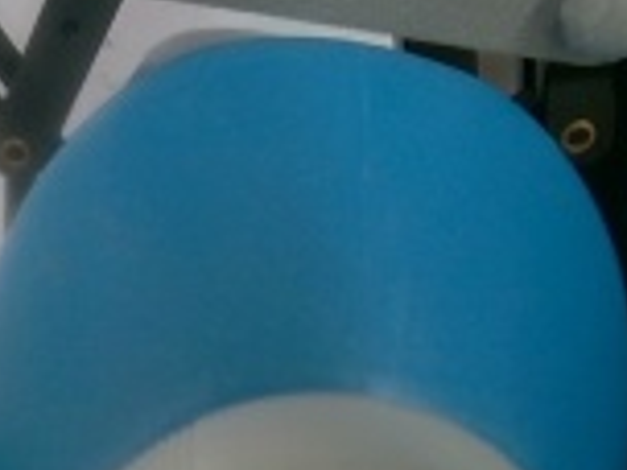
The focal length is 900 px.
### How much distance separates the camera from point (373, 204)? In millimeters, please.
The depth is 70 millimeters.

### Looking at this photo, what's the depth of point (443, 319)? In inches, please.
I'd say 2.7 inches.

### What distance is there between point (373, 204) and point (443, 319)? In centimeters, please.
Approximately 1.0 centimeters.

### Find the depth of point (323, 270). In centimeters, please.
Depth: 6.7 centimeters.

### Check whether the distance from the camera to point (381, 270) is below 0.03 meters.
No

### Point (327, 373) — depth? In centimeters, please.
The depth is 6.4 centimeters.

